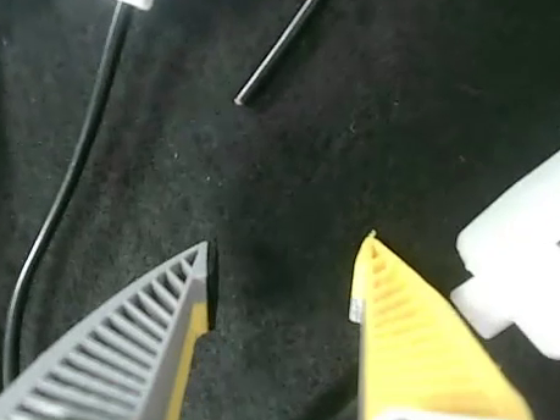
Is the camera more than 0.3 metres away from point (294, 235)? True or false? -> false
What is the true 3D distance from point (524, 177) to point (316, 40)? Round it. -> about 0.05 metres
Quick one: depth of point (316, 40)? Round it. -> about 0.12 metres
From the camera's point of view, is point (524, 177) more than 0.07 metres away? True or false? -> true
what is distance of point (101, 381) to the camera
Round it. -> about 0.09 metres
